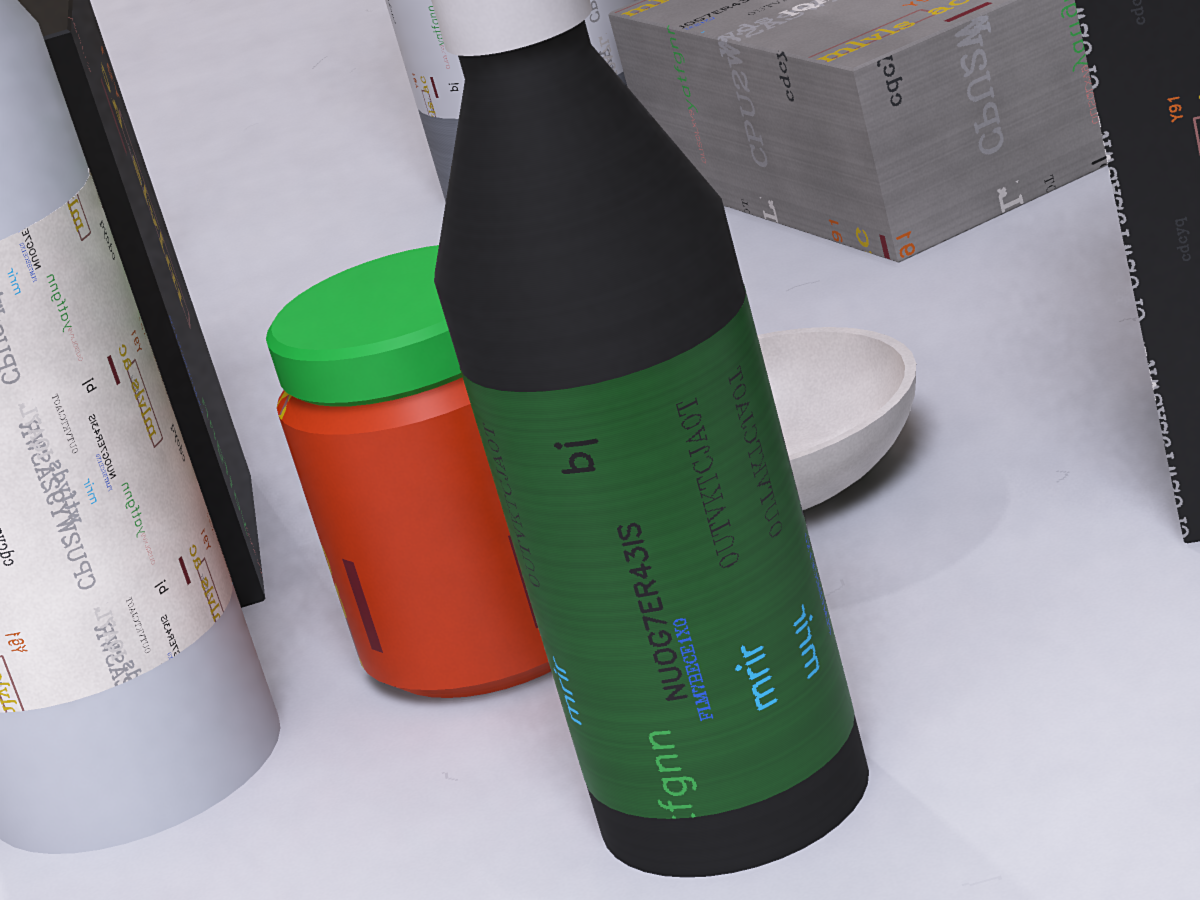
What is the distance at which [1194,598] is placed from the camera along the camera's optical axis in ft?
2.233

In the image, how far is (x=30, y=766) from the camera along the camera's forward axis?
0.700 m

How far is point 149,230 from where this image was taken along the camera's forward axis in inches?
31.53

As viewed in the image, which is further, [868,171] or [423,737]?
[868,171]

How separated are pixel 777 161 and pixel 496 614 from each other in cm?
29.2

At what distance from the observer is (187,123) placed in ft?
4.227

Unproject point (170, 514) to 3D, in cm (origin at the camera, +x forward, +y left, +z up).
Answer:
(69.6, 10.1, -1.5)

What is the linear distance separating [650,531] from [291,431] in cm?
14.8

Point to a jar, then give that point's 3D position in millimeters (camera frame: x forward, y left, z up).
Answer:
(402,482), at (700, 47, -8)

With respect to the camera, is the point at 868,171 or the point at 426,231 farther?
the point at 426,231

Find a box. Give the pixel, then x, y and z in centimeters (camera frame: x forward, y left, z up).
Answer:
(869, 108), at (90.0, -8.2, 10.4)

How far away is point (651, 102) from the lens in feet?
3.359

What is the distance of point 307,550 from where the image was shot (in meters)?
0.836

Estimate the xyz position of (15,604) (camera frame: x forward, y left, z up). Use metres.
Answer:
(0.681, 0.135, -0.036)

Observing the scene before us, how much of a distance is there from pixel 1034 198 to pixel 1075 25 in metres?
0.056

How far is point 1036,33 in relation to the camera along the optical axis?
3.028 ft

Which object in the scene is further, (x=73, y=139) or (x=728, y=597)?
(x=73, y=139)

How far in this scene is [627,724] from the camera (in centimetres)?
61.5

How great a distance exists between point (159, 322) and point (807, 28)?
0.874ft
